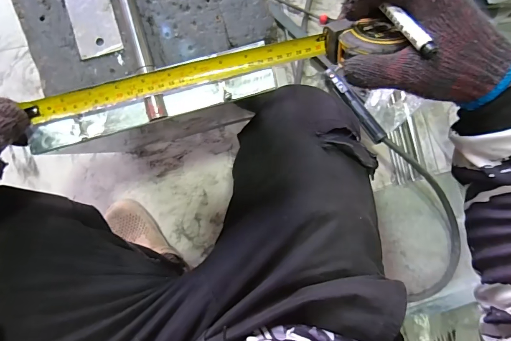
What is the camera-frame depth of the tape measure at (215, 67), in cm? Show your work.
Opposite edges: (21, 107), (396, 29)
Actual size across the line of sight: about 36.1 cm
Apparent size = sqrt((396 - 21)^2 + (107 - 29)^2) = 383 px
Focal length: about 330 px
Distance = focal length * actual size / apparent size = 330 * 36.1 / 383 = 31.1 cm
